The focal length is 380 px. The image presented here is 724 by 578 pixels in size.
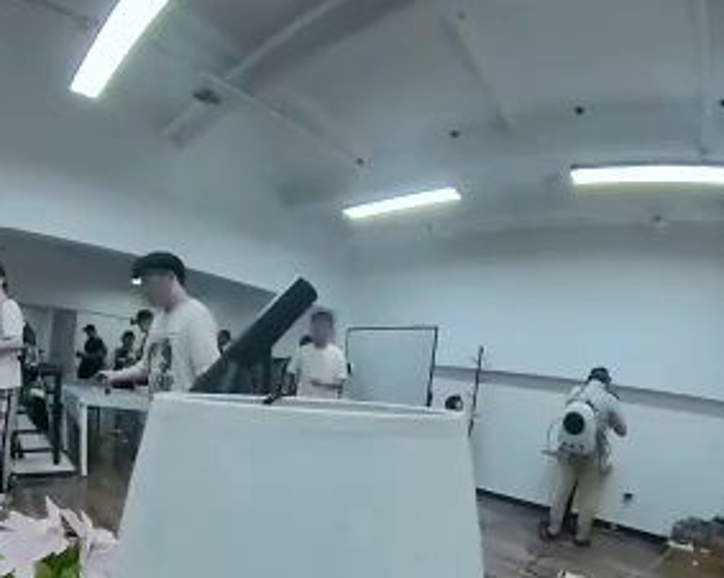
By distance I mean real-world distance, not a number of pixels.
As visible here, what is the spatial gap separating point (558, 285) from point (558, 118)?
157.7 cm

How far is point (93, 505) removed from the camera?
2.043m

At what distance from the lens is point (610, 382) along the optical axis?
292.5 cm

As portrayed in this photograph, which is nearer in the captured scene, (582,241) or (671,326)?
(671,326)

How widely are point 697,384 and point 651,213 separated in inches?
63.34

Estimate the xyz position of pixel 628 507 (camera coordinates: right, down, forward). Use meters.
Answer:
(2.502, 1.778, 2.757)

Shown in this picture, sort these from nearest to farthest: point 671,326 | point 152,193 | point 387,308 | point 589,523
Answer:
point 589,523, point 671,326, point 152,193, point 387,308

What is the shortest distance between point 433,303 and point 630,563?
10.698ft

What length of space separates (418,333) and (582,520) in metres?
2.148

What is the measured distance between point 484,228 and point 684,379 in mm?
2482

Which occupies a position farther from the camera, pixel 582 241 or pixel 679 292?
pixel 582 241

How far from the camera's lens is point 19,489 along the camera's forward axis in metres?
1.998

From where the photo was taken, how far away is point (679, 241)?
321.7 cm

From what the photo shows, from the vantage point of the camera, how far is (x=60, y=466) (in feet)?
8.224

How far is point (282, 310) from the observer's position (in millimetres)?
521

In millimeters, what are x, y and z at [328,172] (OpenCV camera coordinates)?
(-337, -1237, 4256)

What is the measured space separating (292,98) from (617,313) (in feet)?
11.006

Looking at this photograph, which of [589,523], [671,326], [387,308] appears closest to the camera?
[589,523]

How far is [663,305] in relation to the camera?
3.146 meters

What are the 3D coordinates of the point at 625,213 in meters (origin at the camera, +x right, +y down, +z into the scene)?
(2.448, -0.853, 3.476)

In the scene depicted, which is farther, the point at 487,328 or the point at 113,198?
the point at 487,328

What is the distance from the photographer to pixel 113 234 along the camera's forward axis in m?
3.452

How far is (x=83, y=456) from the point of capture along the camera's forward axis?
104.40 inches
